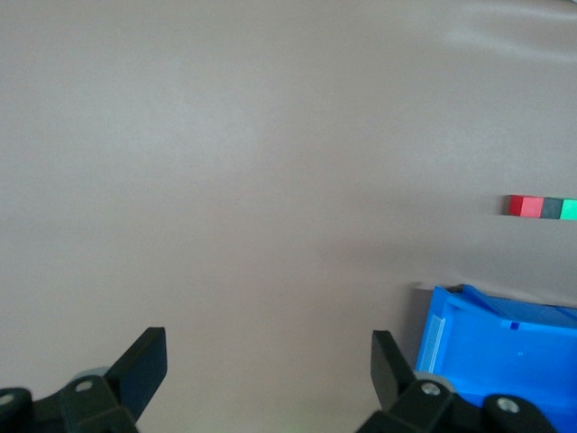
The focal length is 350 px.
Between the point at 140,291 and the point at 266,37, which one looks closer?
the point at 266,37

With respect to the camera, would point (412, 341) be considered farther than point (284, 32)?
Yes

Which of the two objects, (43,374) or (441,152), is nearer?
(441,152)

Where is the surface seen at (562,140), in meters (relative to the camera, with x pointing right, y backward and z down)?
(0.482, -0.617, -0.143)

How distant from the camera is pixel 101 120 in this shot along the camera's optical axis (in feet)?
2.070

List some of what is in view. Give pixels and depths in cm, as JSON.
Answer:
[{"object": "red cube", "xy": [520, 206], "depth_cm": 60.8}]

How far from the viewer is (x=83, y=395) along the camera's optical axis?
10.1cm

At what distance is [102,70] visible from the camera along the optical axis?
2.024 ft

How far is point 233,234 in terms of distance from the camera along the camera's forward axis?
0.658m

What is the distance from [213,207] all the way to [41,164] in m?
0.331

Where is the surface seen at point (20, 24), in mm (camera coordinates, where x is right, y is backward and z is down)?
(-470, -605, -339)

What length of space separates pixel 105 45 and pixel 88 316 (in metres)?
0.510

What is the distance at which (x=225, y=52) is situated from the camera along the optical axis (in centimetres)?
60.6

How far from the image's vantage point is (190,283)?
674 millimetres

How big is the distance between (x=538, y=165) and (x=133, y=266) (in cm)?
77.5

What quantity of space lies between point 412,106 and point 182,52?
0.414m

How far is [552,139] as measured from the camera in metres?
0.617

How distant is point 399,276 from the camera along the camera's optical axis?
661 mm
